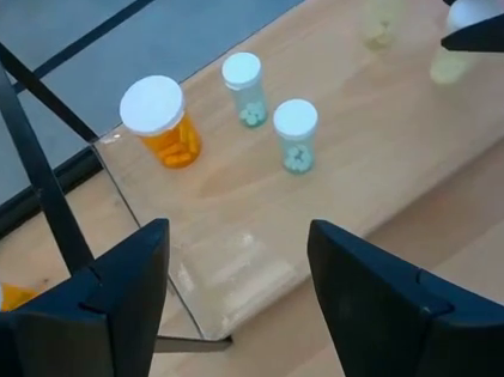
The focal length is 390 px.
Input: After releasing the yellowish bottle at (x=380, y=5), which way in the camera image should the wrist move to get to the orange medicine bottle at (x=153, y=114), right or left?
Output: left
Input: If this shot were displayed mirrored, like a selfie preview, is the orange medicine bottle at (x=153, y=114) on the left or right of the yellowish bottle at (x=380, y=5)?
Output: right
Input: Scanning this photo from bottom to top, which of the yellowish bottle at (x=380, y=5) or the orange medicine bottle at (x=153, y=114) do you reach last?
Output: the yellowish bottle
